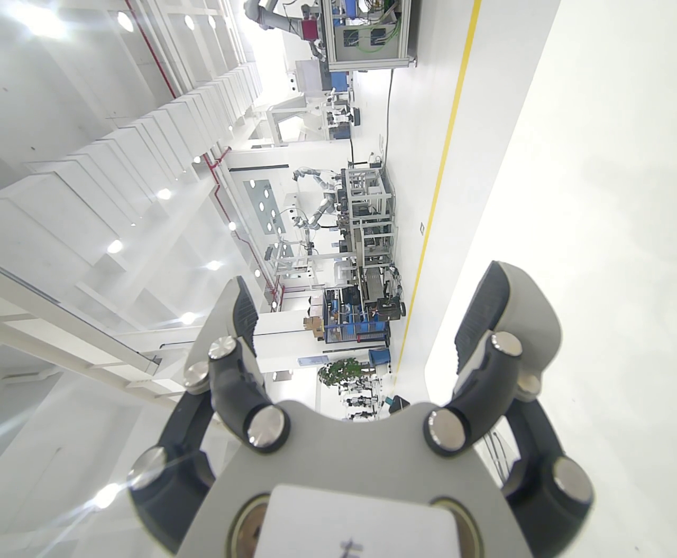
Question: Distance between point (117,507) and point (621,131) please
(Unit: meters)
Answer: 6.260 meters

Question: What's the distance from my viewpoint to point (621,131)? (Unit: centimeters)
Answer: 18.2 centimeters

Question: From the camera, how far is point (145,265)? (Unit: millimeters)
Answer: 3568 millimeters

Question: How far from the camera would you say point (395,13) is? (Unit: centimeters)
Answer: 238.6 centimeters

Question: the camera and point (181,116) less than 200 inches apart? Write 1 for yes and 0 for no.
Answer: 1

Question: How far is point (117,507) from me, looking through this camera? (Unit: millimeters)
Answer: 3445 millimeters

